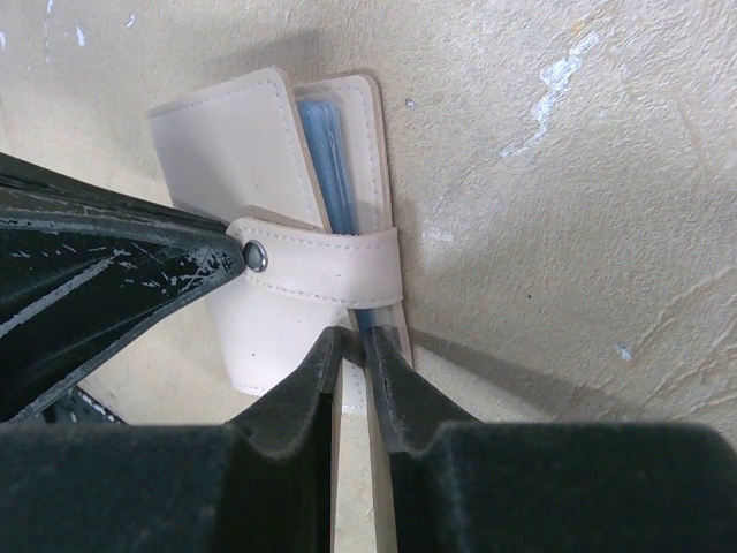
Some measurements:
Vertical direction in the photo, the small metal snap at 257,259 to the wallet at 270,144: up.
Relative to the gripper, the wallet at 270,144 is on the left.
